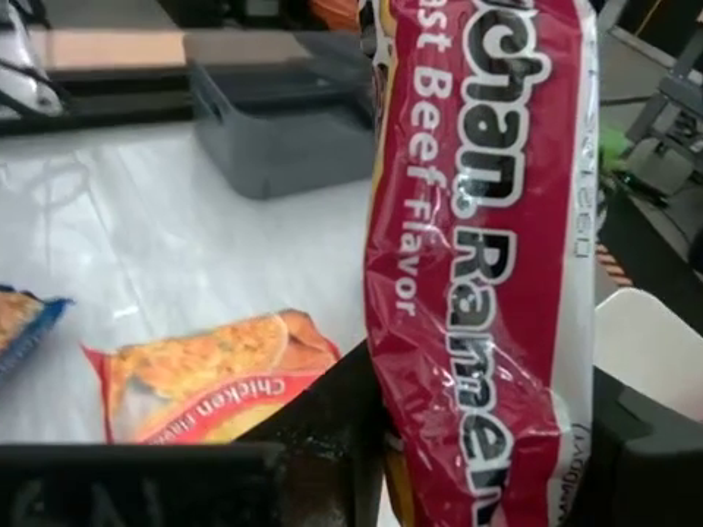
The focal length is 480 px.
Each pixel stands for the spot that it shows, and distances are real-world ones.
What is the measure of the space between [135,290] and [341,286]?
13.9 centimetres

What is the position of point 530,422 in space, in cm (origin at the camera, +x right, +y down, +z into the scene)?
(2.4, 2.1, 6.1)

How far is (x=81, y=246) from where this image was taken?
0.336 m

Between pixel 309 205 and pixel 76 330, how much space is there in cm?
19.7

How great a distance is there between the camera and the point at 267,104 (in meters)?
0.494

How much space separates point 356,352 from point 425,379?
29 mm

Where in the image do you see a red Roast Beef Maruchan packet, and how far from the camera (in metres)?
(481, 251), 0.064 metres

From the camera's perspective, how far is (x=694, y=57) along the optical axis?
197.2cm

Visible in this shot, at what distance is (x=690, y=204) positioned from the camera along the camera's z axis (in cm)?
222.9

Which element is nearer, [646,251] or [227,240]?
[227,240]

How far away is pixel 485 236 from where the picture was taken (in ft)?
0.209

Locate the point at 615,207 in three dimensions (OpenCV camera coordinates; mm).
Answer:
(1242, -265, 2111)

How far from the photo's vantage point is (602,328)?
0.328m

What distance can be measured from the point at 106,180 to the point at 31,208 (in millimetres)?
54

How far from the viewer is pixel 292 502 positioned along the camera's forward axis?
0.126 ft

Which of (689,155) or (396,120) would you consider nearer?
(396,120)

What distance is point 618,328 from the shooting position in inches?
12.68

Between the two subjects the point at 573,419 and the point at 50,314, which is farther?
the point at 50,314
